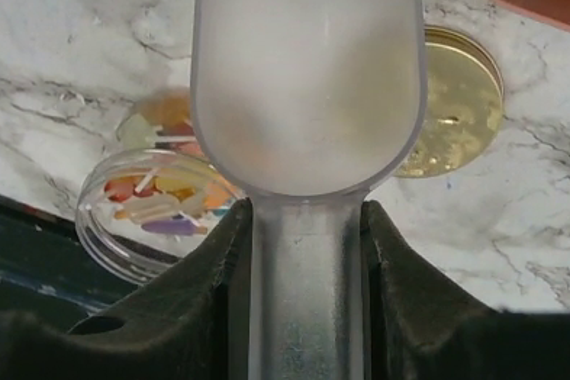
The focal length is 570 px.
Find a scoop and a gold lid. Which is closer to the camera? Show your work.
Scoop: at (308, 79), depth ≈ 13.0 cm
Gold lid: at (461, 122), depth ≈ 27.7 cm
Compare the depths: 13.0 < 27.7
Closer: scoop
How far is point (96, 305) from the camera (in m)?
0.408
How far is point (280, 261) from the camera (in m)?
0.130
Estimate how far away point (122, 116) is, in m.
0.300
